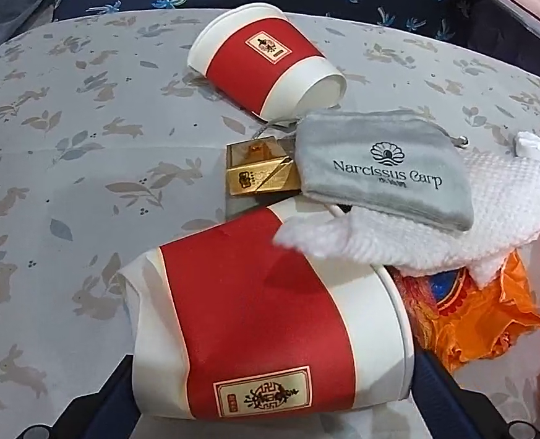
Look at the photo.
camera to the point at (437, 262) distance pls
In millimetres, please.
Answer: around 140 mm
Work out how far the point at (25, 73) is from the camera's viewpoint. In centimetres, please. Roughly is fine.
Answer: around 27 cm
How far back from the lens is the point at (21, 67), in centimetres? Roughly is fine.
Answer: around 28 cm
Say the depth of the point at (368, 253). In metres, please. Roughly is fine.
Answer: around 0.12 m
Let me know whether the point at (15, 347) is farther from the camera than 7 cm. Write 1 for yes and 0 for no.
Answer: 1
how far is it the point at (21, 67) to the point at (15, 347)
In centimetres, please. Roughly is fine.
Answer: around 27 cm
